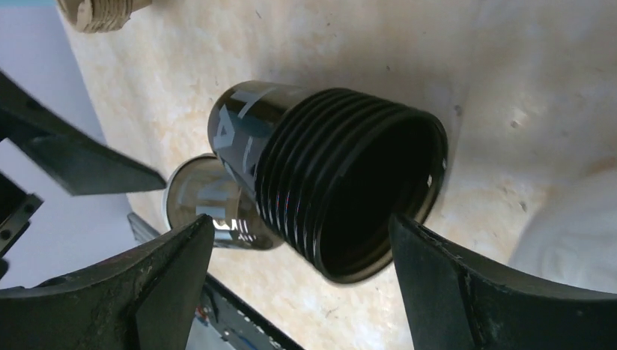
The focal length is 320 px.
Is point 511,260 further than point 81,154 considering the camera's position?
No

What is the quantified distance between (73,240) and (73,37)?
0.447 metres

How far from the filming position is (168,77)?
0.376 meters

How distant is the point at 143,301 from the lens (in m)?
0.084

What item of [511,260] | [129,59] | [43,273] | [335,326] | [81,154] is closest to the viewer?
[511,260]

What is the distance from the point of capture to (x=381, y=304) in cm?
25.7

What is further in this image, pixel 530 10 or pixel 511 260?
pixel 511 260

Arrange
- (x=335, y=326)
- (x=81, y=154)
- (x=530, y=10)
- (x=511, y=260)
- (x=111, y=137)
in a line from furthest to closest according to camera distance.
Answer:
(x=111, y=137)
(x=335, y=326)
(x=81, y=154)
(x=511, y=260)
(x=530, y=10)

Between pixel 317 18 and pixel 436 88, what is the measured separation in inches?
3.44

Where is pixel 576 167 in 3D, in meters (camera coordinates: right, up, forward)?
(0.114, 0.003, 0.135)

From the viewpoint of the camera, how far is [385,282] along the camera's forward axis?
0.801 feet

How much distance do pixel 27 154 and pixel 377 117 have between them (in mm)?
211

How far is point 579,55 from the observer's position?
0.122 metres

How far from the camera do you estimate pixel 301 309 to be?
0.355 m

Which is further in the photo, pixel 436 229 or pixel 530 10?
pixel 436 229

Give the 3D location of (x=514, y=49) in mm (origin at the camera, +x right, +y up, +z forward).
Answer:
(88, 53, 136)

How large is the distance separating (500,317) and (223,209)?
200 millimetres

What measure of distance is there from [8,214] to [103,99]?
47.5cm

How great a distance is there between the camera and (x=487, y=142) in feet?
0.516

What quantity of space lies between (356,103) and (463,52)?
0.058 meters

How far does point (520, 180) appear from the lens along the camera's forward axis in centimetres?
15.3

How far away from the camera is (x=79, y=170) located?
0.201m

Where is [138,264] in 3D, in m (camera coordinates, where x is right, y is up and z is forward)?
(-0.045, -0.024, 0.086)
